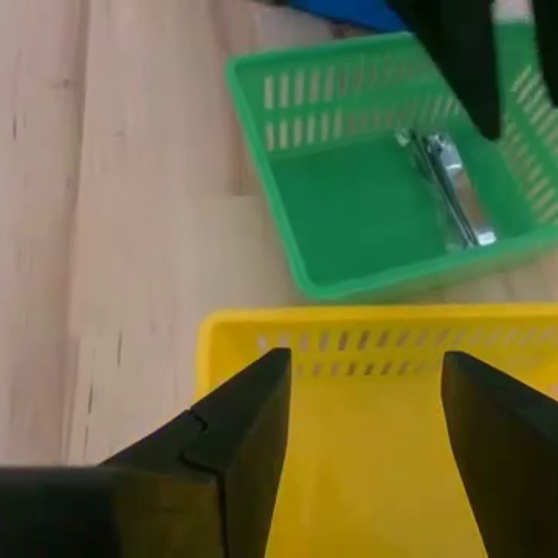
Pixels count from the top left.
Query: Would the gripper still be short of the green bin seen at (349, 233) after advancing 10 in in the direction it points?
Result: No
